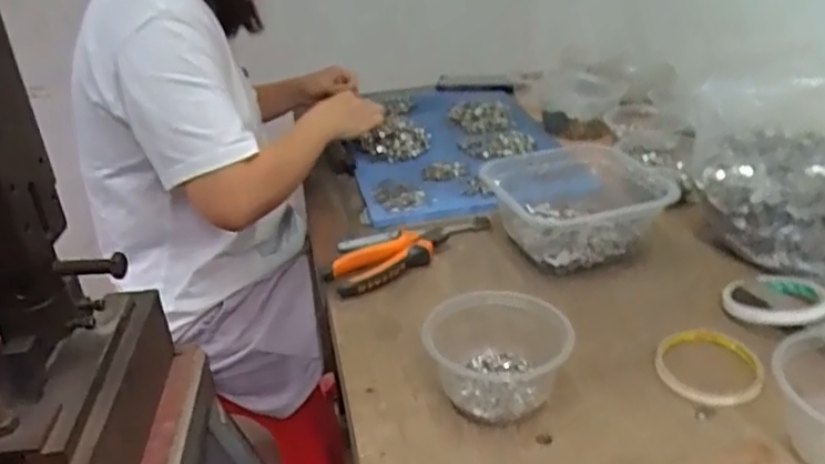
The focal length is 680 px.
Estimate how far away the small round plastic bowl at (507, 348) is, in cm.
55.3
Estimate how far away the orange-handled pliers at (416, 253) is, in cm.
75.3
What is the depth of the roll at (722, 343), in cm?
56.8
